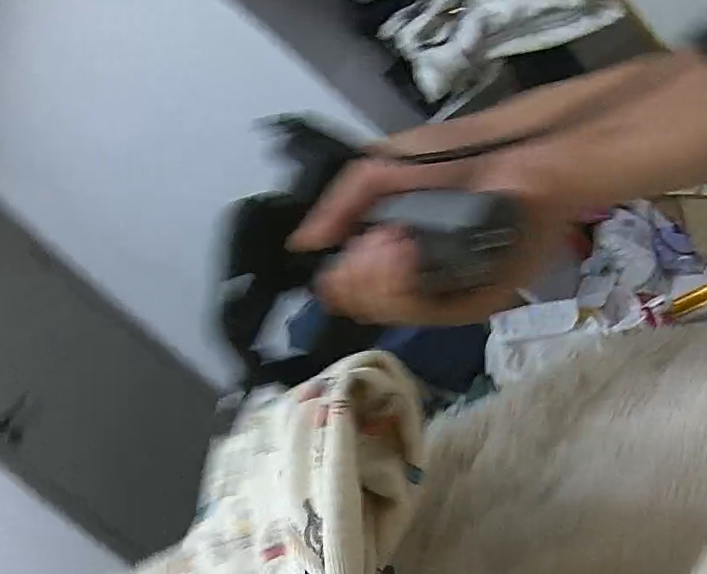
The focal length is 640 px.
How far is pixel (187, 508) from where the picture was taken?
About 7.6 feet from the camera.
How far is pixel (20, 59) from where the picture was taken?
About 6.5 feet from the camera.
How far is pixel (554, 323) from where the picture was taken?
About 3.8 feet from the camera.
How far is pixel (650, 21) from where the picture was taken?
About 3.0 feet from the camera.
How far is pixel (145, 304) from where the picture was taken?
About 8.2 feet from the camera.
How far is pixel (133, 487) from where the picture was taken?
About 7.3 feet from the camera.
